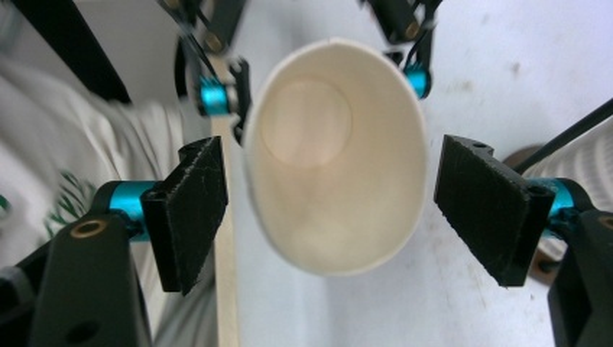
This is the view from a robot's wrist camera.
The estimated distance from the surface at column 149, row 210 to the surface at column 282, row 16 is 28.7 centimeters.
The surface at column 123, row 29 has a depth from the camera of 114.2 centimeters.
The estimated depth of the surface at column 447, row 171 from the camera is 10.5 centimeters.
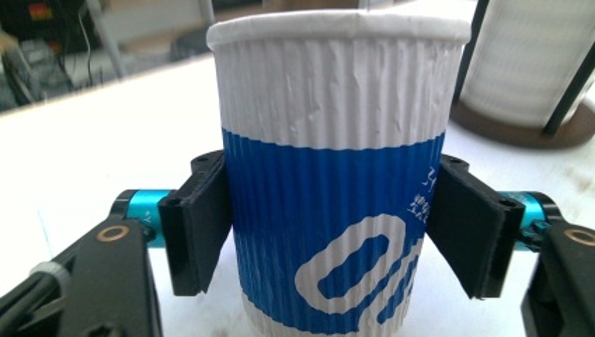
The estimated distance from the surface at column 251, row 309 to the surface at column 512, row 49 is 21.2 centimeters.
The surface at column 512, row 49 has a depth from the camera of 18.8 centimeters.
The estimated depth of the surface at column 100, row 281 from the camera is 5.1 centimeters.
